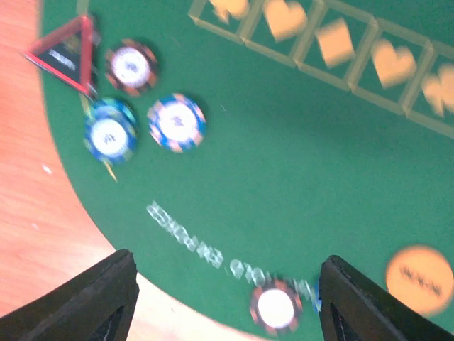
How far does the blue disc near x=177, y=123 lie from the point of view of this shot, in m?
0.214 meters
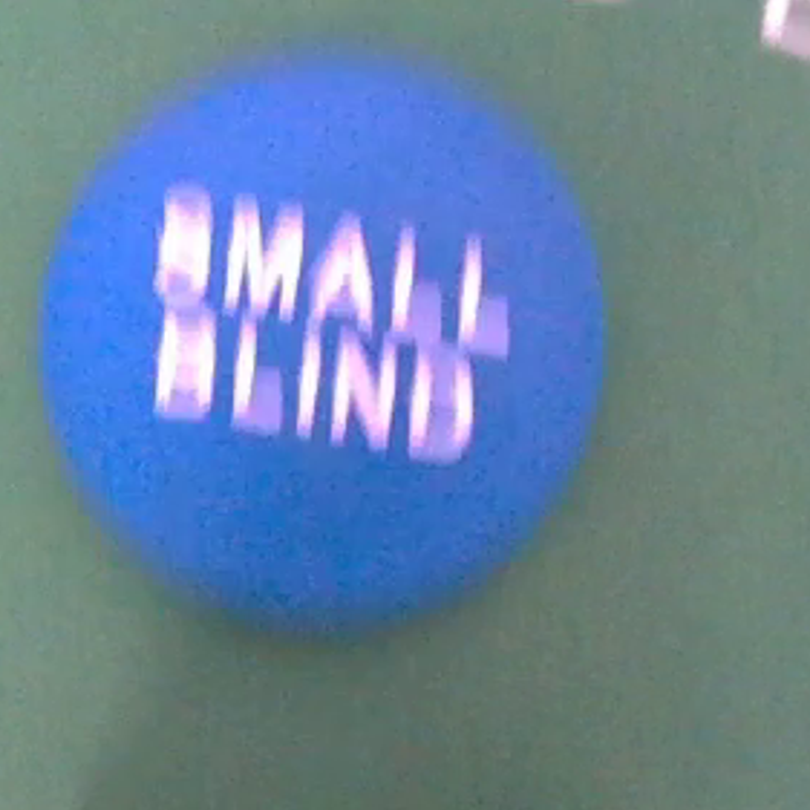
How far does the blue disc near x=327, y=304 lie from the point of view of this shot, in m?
0.097 meters
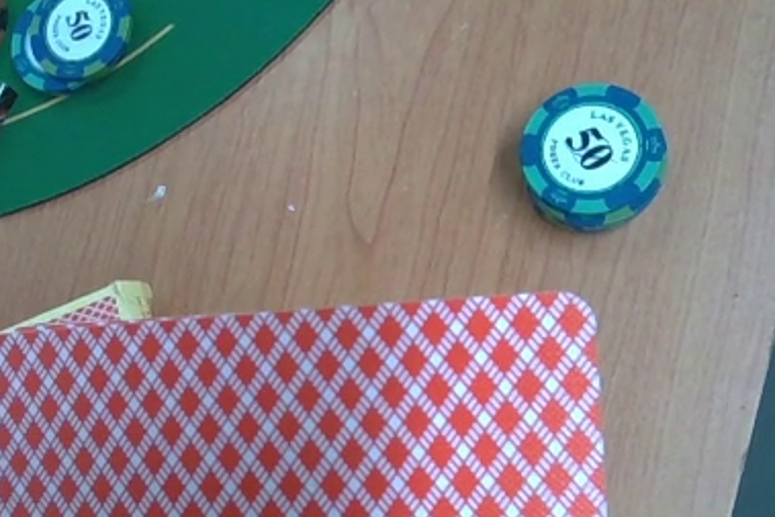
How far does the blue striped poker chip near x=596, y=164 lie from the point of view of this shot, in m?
0.233 meters
